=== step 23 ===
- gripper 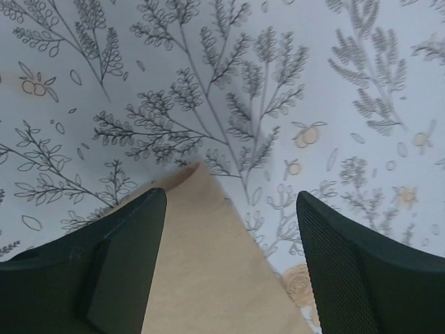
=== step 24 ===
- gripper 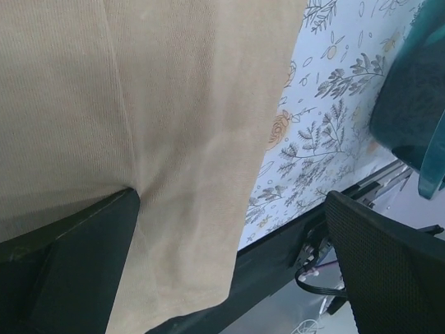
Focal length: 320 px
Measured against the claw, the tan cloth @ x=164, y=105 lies left.
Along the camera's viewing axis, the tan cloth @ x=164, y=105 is 14 cm out.
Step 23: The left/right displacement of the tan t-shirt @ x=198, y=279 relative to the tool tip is 2 cm to the left.
